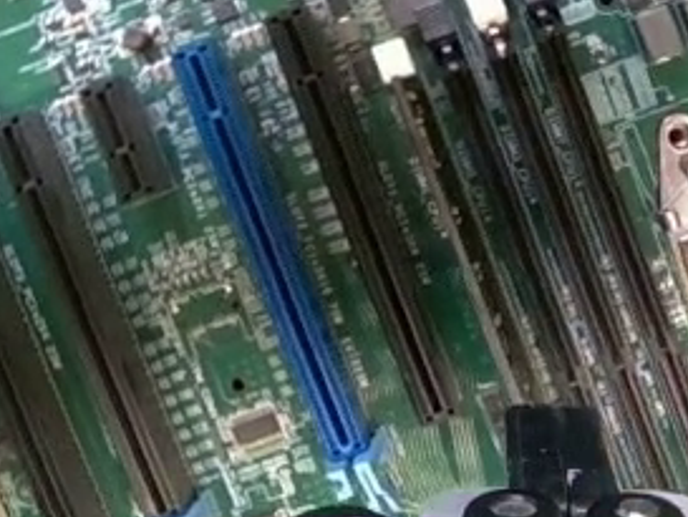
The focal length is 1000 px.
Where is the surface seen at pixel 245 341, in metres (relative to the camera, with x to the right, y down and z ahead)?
(-0.020, 0.017, 0.221)

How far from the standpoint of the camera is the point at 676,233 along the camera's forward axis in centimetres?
20.3

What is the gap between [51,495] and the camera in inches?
8.72

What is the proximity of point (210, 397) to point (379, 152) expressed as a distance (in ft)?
0.21

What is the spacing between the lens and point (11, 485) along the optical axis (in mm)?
232

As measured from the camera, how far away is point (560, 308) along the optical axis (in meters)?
0.21

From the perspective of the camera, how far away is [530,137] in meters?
0.20

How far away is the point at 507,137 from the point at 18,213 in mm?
104

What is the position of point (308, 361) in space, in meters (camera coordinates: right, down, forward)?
(-0.007, 0.021, 0.209)

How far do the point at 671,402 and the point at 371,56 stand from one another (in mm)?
97

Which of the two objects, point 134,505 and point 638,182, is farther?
point 134,505

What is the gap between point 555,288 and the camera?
0.21m

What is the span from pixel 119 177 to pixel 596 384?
108 millimetres

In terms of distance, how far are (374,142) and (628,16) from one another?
60 mm

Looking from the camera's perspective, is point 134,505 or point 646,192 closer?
point 646,192

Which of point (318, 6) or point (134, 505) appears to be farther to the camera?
point (134, 505)

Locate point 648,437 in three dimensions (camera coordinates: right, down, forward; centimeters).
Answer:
(6.5, 3.8, 20.9)

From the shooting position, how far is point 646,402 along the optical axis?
21.0 cm

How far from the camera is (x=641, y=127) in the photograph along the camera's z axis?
202mm

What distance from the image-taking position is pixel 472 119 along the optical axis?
0.20 meters

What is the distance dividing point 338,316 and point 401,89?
0.168 feet
